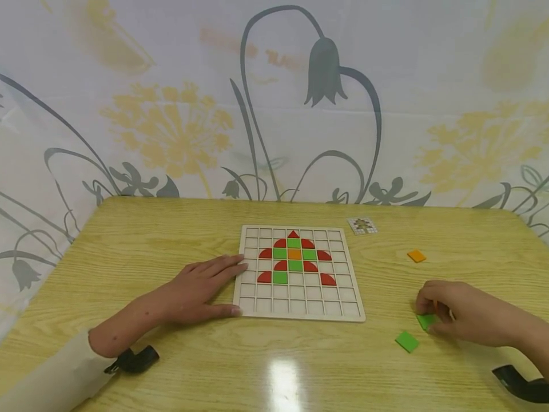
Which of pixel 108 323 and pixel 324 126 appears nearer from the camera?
pixel 108 323

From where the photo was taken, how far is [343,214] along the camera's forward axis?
0.668 m

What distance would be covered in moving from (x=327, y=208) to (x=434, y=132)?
0.273 m

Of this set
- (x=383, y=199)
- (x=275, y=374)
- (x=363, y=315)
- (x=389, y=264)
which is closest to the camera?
(x=275, y=374)

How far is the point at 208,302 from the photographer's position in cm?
47.9

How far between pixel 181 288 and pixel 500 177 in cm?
67.6

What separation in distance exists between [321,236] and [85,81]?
0.540m

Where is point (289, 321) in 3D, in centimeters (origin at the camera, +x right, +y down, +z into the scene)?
(2.5, 21.4, 46.4)

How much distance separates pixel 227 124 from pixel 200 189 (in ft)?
0.718

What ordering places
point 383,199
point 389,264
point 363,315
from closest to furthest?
point 363,315 → point 389,264 → point 383,199

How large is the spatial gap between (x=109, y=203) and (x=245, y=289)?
0.434 metres

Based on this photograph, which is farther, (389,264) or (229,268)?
(389,264)

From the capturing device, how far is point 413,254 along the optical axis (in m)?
0.581

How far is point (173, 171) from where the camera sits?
0.607 meters

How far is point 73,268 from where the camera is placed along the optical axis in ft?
1.692

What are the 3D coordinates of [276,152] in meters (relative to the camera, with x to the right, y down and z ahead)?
(0.003, -0.119, 0.557)

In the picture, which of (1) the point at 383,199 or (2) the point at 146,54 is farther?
(1) the point at 383,199

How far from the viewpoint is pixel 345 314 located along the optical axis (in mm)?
475

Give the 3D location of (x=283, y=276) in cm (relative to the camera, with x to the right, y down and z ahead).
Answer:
(1.6, 14.8, 52.4)

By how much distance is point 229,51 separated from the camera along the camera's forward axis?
405 millimetres

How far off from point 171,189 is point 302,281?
0.396m

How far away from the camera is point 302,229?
617 mm

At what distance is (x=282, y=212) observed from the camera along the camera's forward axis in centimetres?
66.6
